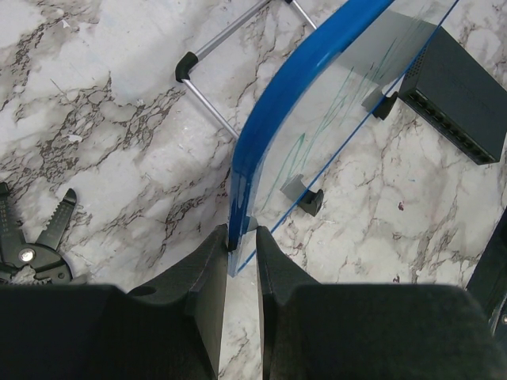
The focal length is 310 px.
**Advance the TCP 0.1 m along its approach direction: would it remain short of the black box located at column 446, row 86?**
Yes.

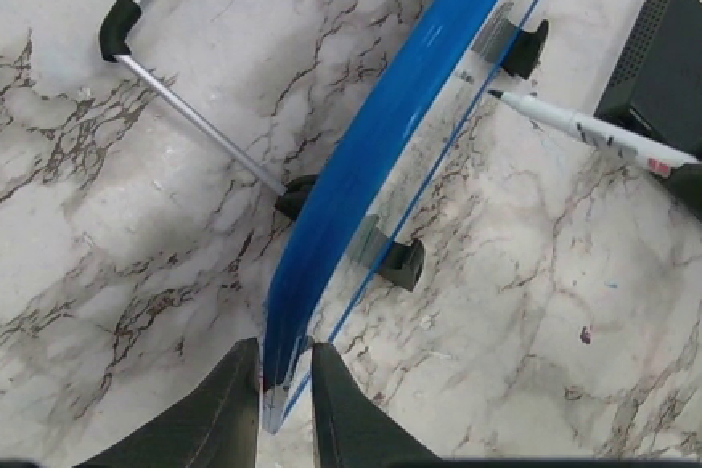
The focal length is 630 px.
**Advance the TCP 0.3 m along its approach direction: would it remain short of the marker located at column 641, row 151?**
No.

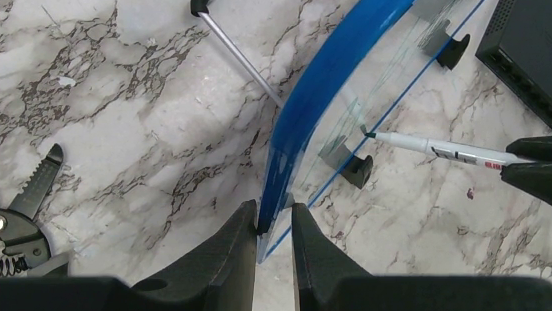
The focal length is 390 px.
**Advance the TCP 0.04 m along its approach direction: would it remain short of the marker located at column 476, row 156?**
Yes.

